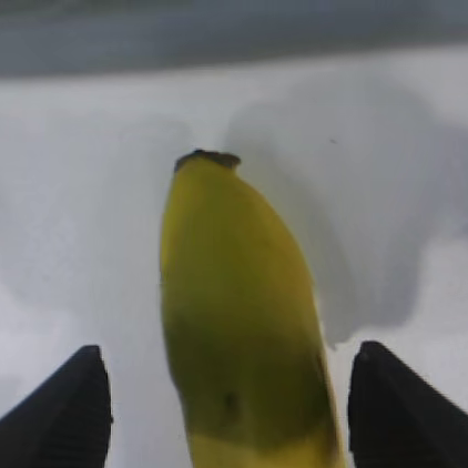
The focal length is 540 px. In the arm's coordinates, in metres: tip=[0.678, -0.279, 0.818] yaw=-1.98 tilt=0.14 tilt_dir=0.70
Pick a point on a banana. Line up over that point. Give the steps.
Banana: pixel (245, 377)
Spot straight below the gripper: (225, 359)
Gap right in the image ≈ 0.006 m
Gap up in the image ≈ 0.005 m (as if seen from straight overhead; perspective puts the point's pixel below the landing spot)
Image right, in the arm's axes = (cos(yaw), sin(yaw)) = (cos(-1.98), sin(-1.98)) = (-0.398, -0.917)
Image up, in the arm's axes = (-sin(yaw), cos(yaw)) = (0.917, -0.398)
Move = gap right * image right + gap up * image up = 0.006 * (-0.398, -0.917) + 0.005 * (0.917, -0.398) = (0.002, -0.007) m
Goal = tip + move = (0.678, -0.279) + (0.002, -0.007) = (0.680, -0.286) m
Distance to move = sqrt(0.002^2 + (-0.007)^2) = 0.007 m
Lined up before the move (within 0.02 m)? 0.007 < 0.02, so yes
